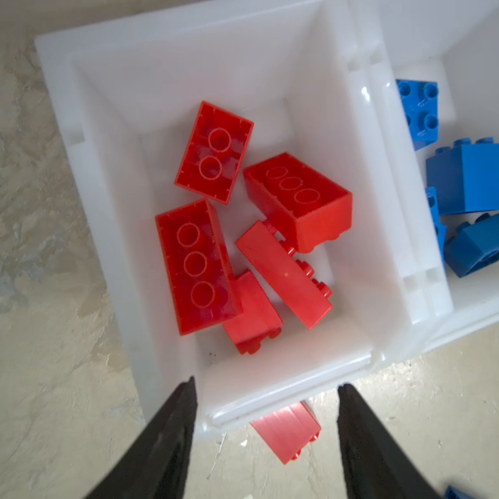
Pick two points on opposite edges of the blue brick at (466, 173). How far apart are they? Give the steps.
True size ~ 4.3 cm
Edge pixels: (464, 138), (470, 212)
Size in pixels = sqrt((470 - 464)**2 + (212 - 138)**2) = 74 px
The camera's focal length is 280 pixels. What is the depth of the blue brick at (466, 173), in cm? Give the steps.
Depth = focal length * true size / size in pixels = 280 * 4.3 / 74 = 16.3 cm
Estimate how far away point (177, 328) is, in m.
0.144
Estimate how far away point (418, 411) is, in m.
0.205
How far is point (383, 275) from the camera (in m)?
0.127
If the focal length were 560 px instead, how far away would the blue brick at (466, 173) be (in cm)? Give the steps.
Depth = focal length * true size / size in pixels = 560 * 4.3 / 74 = 32.5 cm
